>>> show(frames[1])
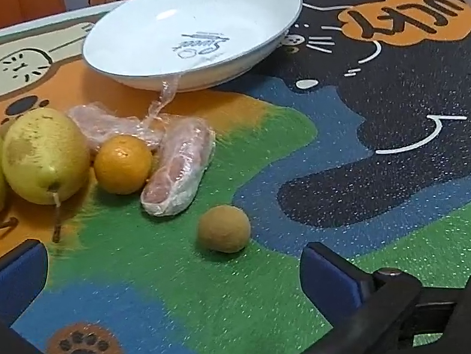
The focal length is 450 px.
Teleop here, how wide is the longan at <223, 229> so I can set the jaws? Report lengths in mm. For the longan at <223, 229>, the width is 29 mm.
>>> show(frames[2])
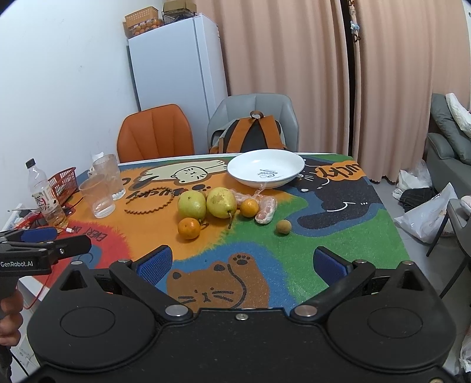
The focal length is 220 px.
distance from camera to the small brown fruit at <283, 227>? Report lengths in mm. The camera depth at the small brown fruit at <283, 227> is 392 mm.
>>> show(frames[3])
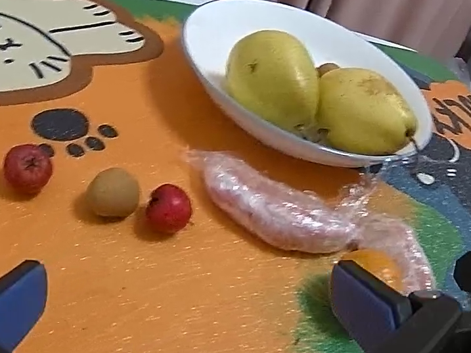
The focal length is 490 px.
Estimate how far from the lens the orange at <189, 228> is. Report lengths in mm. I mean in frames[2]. Measured from the camera, the orange at <189, 228> is 398 mm away.
